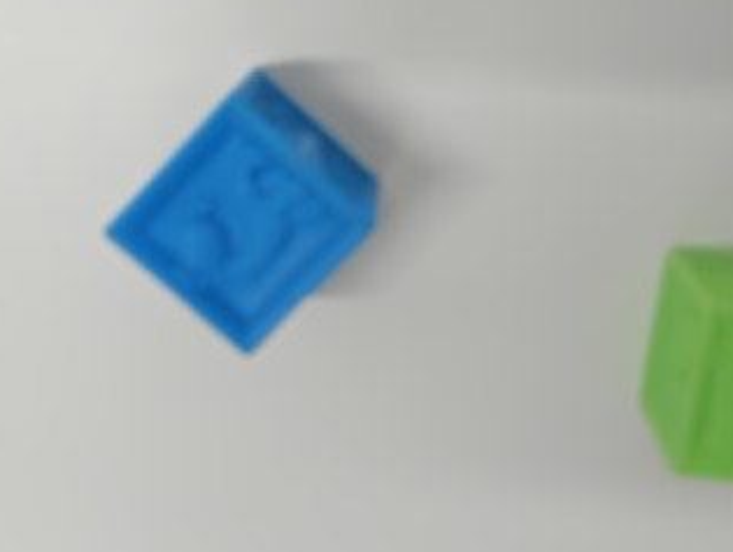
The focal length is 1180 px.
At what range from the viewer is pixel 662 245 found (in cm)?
37.6

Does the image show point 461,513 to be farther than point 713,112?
Yes

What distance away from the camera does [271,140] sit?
323mm

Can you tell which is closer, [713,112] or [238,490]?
[713,112]

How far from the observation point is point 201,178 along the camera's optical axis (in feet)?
1.081

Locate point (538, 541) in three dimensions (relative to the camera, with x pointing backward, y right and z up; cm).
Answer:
(-40.8, 6.0, -9.2)

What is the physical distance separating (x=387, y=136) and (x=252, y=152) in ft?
0.198

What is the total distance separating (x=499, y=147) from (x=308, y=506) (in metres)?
0.140

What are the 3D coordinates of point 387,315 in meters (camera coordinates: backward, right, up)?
(-0.388, 0.007, -0.013)

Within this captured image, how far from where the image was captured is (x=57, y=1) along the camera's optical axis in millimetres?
365

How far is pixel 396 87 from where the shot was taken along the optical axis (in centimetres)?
36.7

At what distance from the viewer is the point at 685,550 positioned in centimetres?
40.6

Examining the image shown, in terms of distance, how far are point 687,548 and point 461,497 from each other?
81mm

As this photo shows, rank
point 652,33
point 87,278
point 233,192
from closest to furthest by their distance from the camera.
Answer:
1. point 233,192
2. point 652,33
3. point 87,278

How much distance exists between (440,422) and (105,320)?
0.116 meters

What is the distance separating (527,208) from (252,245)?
0.094 m

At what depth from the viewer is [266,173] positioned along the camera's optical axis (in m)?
0.327

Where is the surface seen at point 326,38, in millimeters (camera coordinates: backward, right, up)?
(-364, -12, 73)

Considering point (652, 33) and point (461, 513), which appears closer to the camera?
point (652, 33)

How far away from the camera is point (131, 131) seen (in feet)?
1.231

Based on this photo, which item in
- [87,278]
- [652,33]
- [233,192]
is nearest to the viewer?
[233,192]

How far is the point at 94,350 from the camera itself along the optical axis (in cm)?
39.6

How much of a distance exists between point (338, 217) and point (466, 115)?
0.065 m
